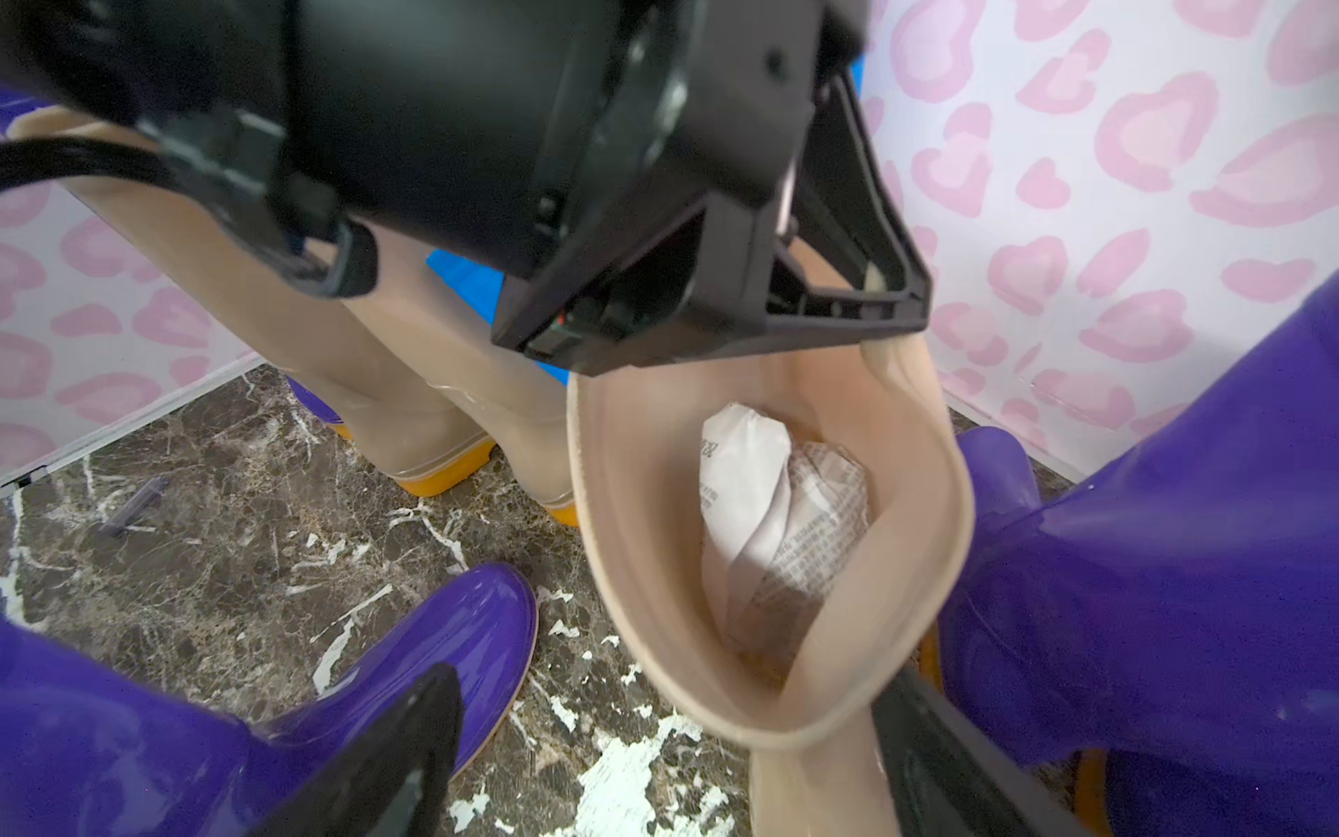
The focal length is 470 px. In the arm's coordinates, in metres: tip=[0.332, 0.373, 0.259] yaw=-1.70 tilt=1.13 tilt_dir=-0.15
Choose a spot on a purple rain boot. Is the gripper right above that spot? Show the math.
Purple rain boot: pixel (118, 759)
Going straight down, the gripper lands at: (665, 693)
Error right in the image: about -0.138 m
Error up in the image: about -0.011 m
Image right, in the arm's axes = (cos(yaw), sin(yaw)) = (cos(-1.70), sin(-1.70)) = (-0.129, -0.992)
Image up, in the arm's axes = (-sin(yaw), cos(yaw)) = (0.992, -0.129)
Move = error right * image right + error up * image up = -0.138 * (-0.129, -0.992) + (-0.011) * (0.992, -0.129) = (0.007, 0.138) m
Target = tip + move = (0.332, 0.373) + (0.007, 0.138) = (0.339, 0.511) m
Length of the move = sqrt(0.007^2 + 0.138^2) = 0.138 m
Lined up (within 0.02 m)? 0.138 >= 0.02, so no
